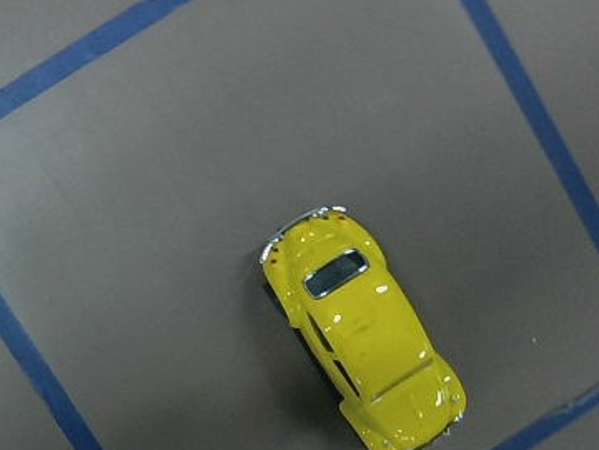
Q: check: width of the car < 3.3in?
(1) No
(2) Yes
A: (2)
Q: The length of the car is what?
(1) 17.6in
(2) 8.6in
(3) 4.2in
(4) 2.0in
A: (3)
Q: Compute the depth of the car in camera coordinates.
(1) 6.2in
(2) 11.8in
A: (2)
